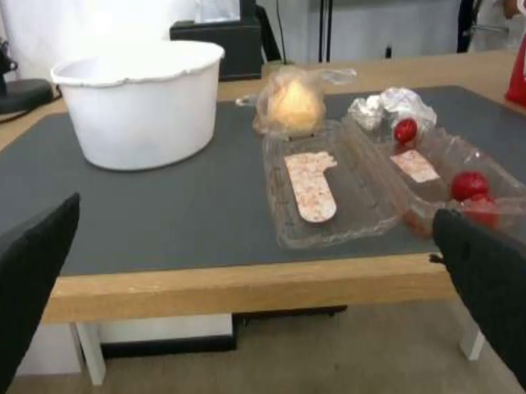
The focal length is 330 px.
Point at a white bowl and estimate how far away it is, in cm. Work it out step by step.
Pixel: (141, 101)
Opposite edges: (73, 124), (217, 87)
Size in pixels = √((217 - 73)² + (124 - 87)²) = 149 px
Physical size ≈ 19.0 cm
Distance = focal length · physical size / size in pixels = 330 · 19.0 / 149 = 42.1 cm
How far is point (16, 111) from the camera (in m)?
0.688
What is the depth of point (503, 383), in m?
1.054
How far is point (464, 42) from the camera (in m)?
2.111
